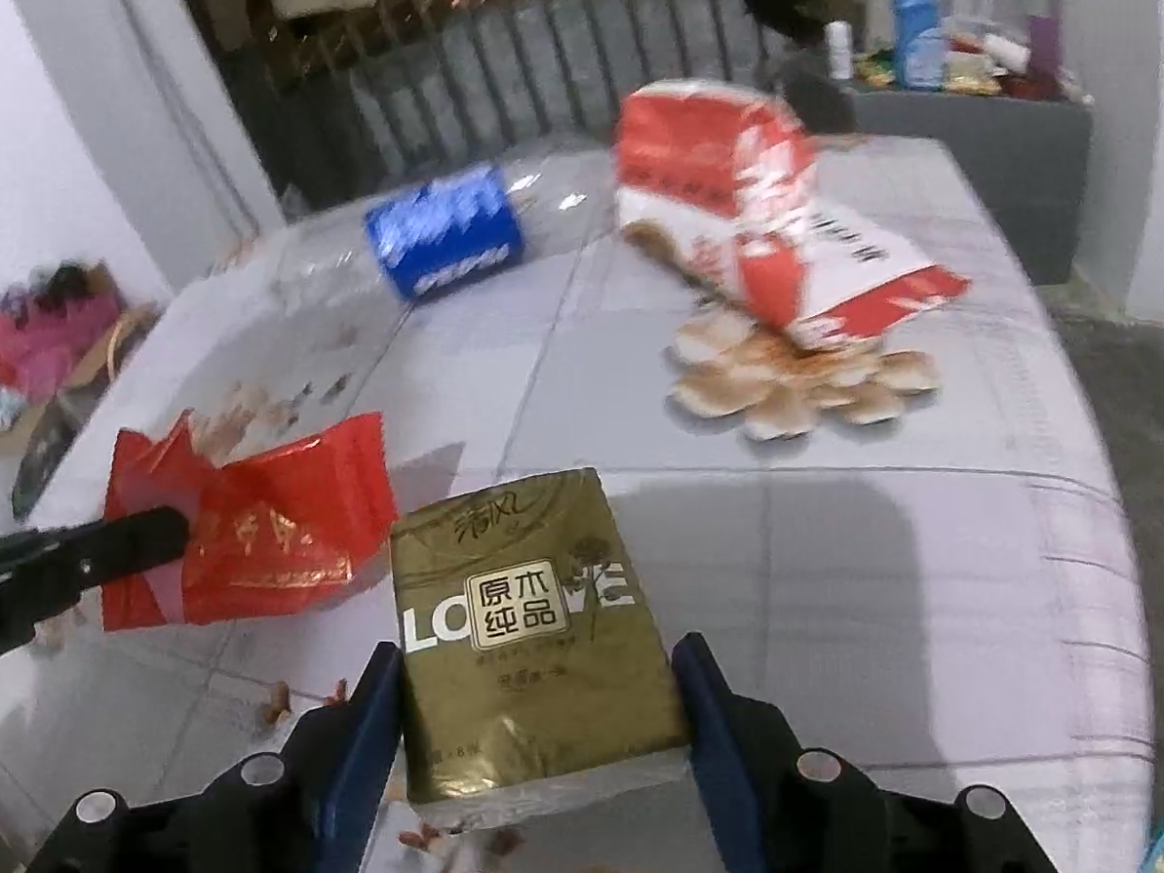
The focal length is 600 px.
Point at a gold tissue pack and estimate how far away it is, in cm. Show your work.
Pixel: (528, 632)
Opposite edges: (407, 678), (651, 617)
Size in the image = √((651 - 407)² + (678 - 617)²) = 252 px
Real size ≈ 4.9 cm
Depth = focal length × real size / size in the image = 600 × 4.9 / 252 = 11.7 cm
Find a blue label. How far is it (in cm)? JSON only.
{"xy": [444, 238], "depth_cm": 29.2}
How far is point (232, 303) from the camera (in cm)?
46.4
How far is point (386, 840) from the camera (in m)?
0.150
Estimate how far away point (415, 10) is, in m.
1.663
